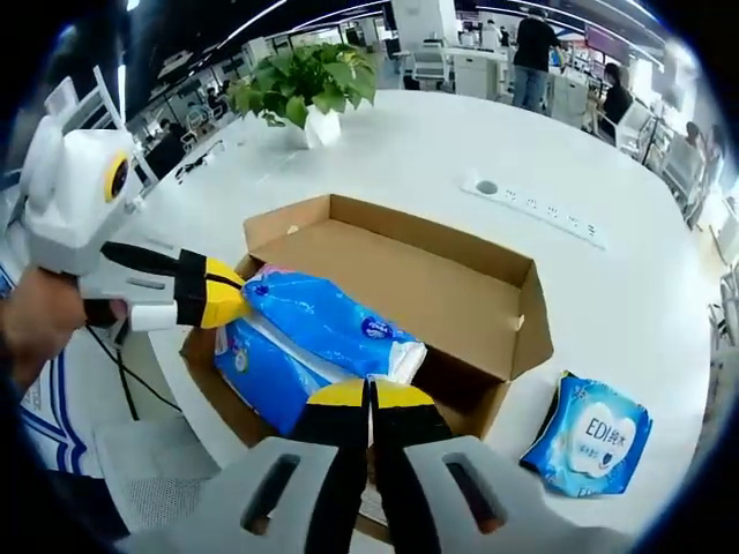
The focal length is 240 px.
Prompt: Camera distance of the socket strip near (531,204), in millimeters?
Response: about 340 millimeters

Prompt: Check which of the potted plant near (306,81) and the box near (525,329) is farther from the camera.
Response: the potted plant

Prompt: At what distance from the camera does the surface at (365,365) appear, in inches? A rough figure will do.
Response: about 5 inches

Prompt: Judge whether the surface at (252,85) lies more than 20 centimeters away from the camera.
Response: yes

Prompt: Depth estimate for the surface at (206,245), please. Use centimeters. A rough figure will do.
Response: about 45 centimeters

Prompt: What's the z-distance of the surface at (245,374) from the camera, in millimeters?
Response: about 132 millimeters

